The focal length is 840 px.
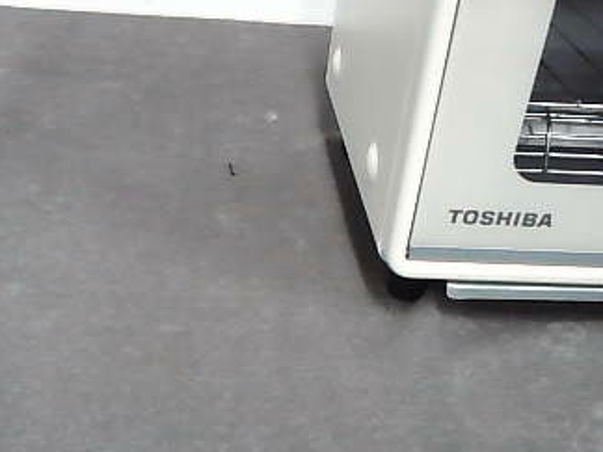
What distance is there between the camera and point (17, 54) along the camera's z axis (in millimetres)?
599

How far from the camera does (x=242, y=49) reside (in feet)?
2.14

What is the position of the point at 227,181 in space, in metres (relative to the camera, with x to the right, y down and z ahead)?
(-0.040, -0.024, 0.460)

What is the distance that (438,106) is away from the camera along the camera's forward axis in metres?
0.31

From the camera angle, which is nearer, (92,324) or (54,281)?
(92,324)

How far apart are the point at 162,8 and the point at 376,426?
1.593 feet

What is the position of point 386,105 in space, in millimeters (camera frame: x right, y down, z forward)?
(34, -49, 351)

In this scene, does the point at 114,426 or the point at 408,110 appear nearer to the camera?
the point at 114,426

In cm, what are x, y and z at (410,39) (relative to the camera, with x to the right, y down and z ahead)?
(4.0, -6.8, 31.9)

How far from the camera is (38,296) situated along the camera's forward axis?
13.84 inches

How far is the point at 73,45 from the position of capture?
0.63 m

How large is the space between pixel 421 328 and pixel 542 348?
50mm

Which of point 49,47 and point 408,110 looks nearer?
point 408,110

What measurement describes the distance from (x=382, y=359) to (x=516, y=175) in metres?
0.09

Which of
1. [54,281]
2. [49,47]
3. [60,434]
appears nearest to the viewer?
[60,434]

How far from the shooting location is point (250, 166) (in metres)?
0.48

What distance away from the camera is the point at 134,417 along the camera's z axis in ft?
0.97

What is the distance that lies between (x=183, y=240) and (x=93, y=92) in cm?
19.5

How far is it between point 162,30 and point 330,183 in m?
0.27

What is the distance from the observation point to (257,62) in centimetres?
62.9

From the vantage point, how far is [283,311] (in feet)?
1.18

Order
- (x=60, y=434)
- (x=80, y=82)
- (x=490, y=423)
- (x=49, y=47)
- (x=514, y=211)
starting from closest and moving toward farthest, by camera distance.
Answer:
(x=60, y=434) → (x=490, y=423) → (x=514, y=211) → (x=80, y=82) → (x=49, y=47)

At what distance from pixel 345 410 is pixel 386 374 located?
0.03m
